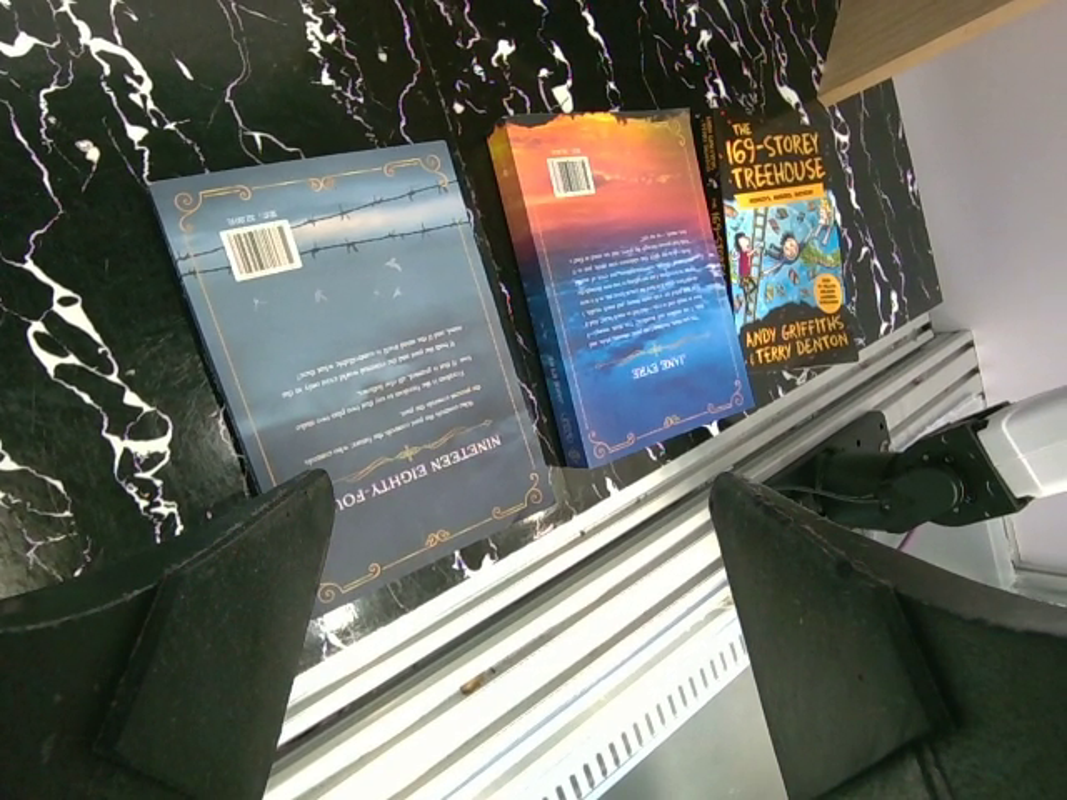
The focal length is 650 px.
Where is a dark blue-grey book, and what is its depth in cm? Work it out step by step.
Position in the image: (330, 270)
Edges: (297, 162), (425, 562)
Size in the image = √((425 − 297)² + (562 − 162)²) = 420 px
Physical size ≈ 20.7 cm
Depth = focal length × physical size / size in the image = 650 × 20.7 / 420 = 32.0 cm
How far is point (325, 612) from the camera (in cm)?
30.9
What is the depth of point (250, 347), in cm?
29.6
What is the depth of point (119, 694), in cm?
7.0
